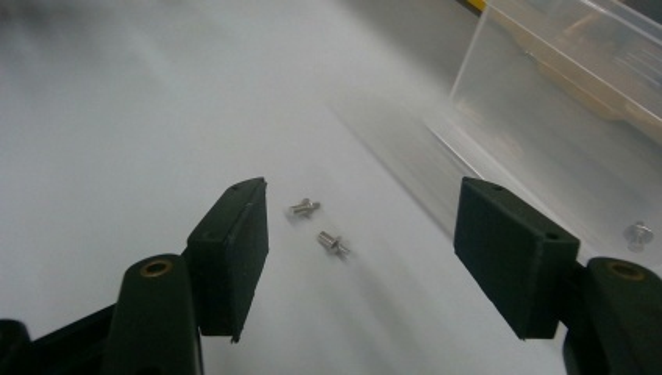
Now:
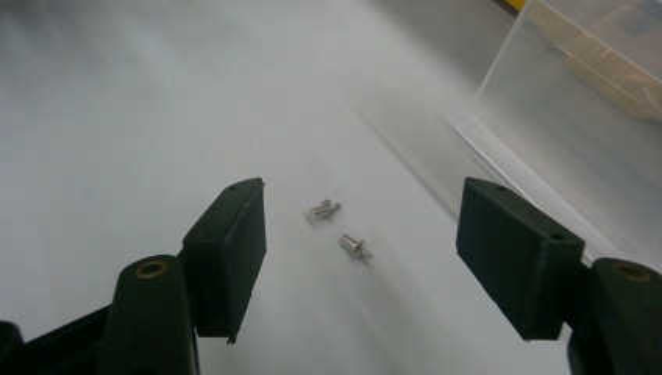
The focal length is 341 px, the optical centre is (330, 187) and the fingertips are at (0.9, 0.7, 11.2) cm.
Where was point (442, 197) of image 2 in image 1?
[418, 196]
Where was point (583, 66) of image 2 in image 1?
[554, 72]
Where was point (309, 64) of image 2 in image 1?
[293, 70]
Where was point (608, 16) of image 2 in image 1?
[569, 29]
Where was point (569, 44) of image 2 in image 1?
[538, 51]
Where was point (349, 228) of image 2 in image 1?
[327, 225]
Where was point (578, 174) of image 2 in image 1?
[550, 174]
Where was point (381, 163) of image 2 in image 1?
[360, 164]
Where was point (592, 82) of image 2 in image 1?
[563, 86]
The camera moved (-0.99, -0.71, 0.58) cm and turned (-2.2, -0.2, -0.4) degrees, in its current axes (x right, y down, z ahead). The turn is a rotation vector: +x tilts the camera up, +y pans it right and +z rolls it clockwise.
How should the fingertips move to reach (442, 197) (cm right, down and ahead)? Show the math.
Match in image 1: (418, 196)
Lens distortion: small
With the camera's turn undone = (418, 196) rotated by (2.2, 0.2, 0.4) degrees = (419, 184)
Disparity in x = 419 - 442 = -23 px
Pixels from centre = 419 - 330 = 89 px
Depth = (focal length * move right - pixels from centre * move ahead) / disparity = (341 * (-0.99) - 89 * 0.58) / (-23) = (-337.59 - 51.62) / (-23) = -389.21 / (-23) = 16.9 cm
Right of the camera = (x - centre x) * depth / focal length = (442 - 330) * 16.9 / 341 = 5.6 cm
Down from the camera = (y - centre y) * depth / focal length = (197 - 187) * 16.9 / 341 = 0.5 cm
Offset = (right, down, depth) - fingertips = (5.6, 0.5, 16.9) - (0.9, 0.7, 11.2) = (4.7, -0.2, 5.7) cm
Would the fingertips close on that exact spot? no
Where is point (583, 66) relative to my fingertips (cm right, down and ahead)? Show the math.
Match in image 1: (554, 72)
Lens distortion: small
With the camera's turn undone = (554, 72) rotated by (2.2, 0.2, 0.4) degrees = (560, 59)
Disparity in x = 560 - 583 = -23 px
Pixels from centre = 560 - 330 = 230 px
Depth = (focal length * move right - pixels from centre * move ahead) / disparity = (341 * (-0.99) - 230 * 0.58) / (-23) = (-337.59 - 133.4) / (-23) = -470.99 / (-23) = 20.5 cm
Right of the camera ≈ 15.4 cm
Down from the camera ≈ -7.3 cm
Offset = (right, down, depth) - fingertips = (15.4, -7.3, 20.5) - (0.9, 0.7, 11.2) = (14.5, -8.0, 9.3) cm
Would the fingertips close on that exact spot? no
